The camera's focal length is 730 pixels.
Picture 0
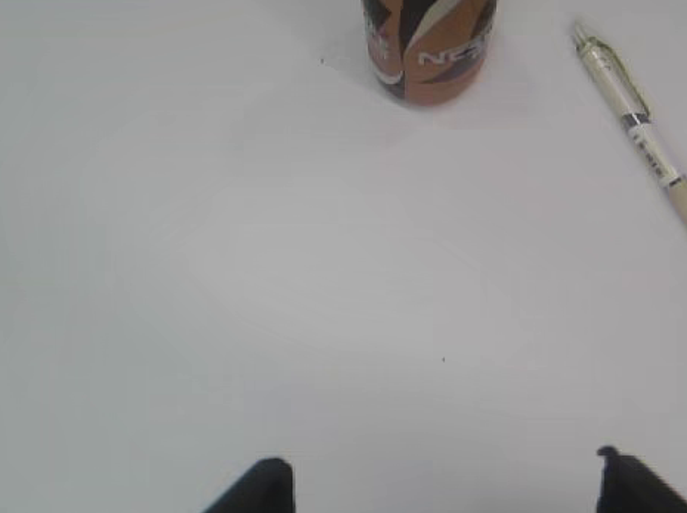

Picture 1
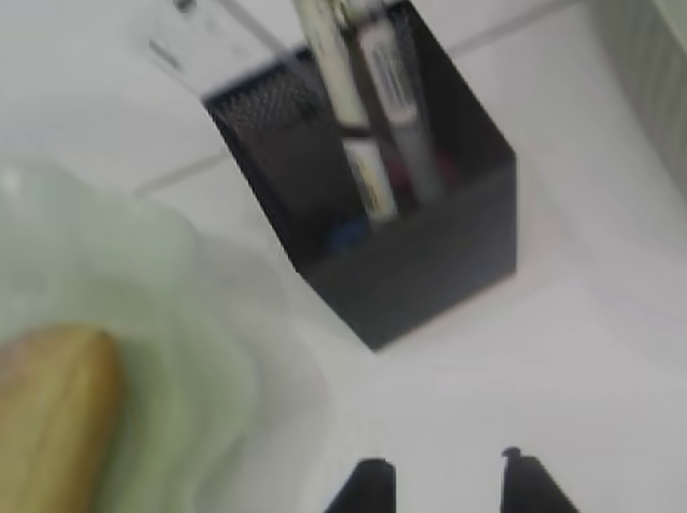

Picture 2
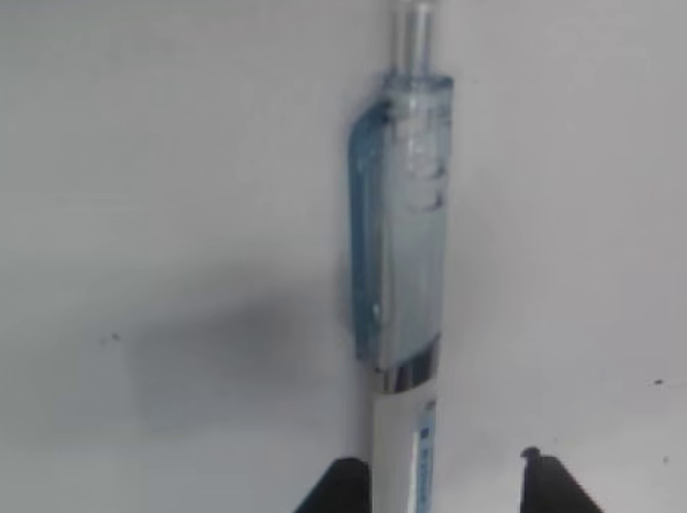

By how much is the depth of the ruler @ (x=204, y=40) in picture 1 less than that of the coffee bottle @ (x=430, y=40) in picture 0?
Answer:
85 millimeters.
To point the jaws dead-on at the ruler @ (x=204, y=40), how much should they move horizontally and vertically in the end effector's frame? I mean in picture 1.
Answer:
Left 68 millimeters and up 72 millimeters.
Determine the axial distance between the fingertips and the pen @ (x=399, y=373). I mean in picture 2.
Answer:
11 millimeters.
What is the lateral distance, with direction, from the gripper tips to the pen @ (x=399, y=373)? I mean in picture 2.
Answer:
Left 8 millimeters.
